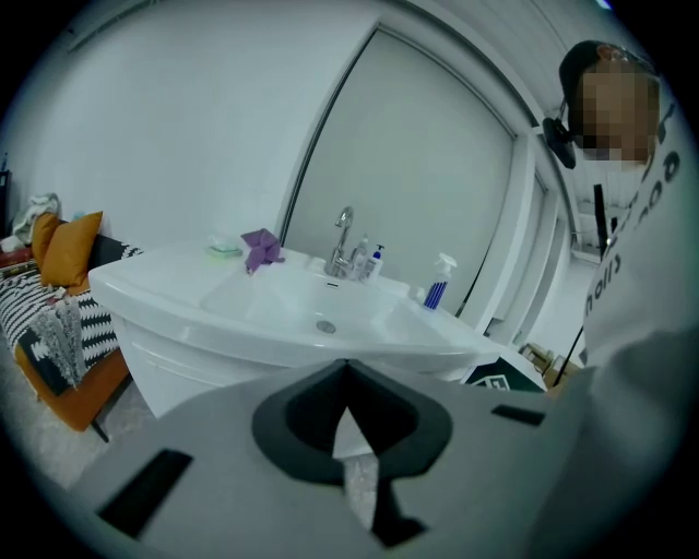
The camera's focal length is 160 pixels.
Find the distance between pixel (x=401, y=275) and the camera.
about 102.3 centimetres
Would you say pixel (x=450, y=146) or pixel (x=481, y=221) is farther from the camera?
pixel (x=481, y=221)
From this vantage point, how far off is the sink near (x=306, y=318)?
about 54.5 centimetres
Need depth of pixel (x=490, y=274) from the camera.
about 113.8 centimetres
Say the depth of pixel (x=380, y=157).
about 75.8 centimetres
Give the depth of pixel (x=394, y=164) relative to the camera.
about 78.4 centimetres
